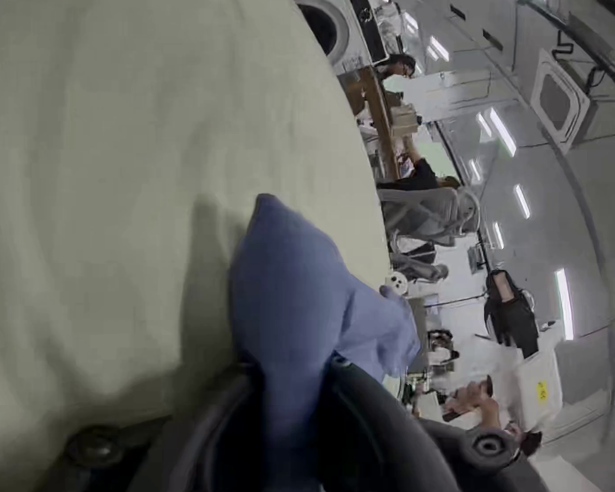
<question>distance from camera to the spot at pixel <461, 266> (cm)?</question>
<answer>534.8 centimetres</answer>
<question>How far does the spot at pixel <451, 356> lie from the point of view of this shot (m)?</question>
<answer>4.890 metres</answer>
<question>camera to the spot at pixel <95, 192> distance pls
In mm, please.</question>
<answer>58 millimetres</answer>
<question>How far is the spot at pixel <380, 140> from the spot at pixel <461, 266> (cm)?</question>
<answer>501.7 centimetres</answer>
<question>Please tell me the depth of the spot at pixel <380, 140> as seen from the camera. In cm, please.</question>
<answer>164.8 centimetres</answer>
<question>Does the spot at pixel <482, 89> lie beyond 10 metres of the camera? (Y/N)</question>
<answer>N</answer>
